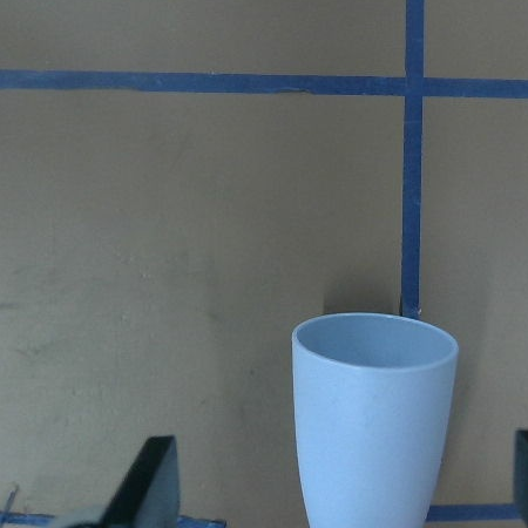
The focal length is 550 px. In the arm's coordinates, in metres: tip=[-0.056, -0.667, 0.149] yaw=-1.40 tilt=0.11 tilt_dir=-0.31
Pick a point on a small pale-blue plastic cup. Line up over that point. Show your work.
Small pale-blue plastic cup: pixel (373, 374)
Spot straight below the gripper: (321, 380)
Error right in the picture ≈ 0.021 m
Error up in the picture ≈ 0.004 m
Picture right, in the arm's axes = (cos(yaw), sin(yaw)) = (cos(-1.40), sin(-1.40)) = (0.170, -0.985)
Picture up, in the arm's axes = (-sin(yaw), cos(yaw)) = (0.985, 0.170)
Move = error right × picture right + error up × picture up = 0.021 × (0.170, -0.985) + 0.004 × (0.985, 0.170) = (0.008, -0.020) m
New position = tip + move = (-0.056, -0.667) + (0.008, -0.020) = (-0.048, -0.687) m
Length of the move = √(0.008² + (-0.020)²) = 0.022 m
Lined up before the move (within 0.02 m)? 0.022 ≥ 0.02, so no
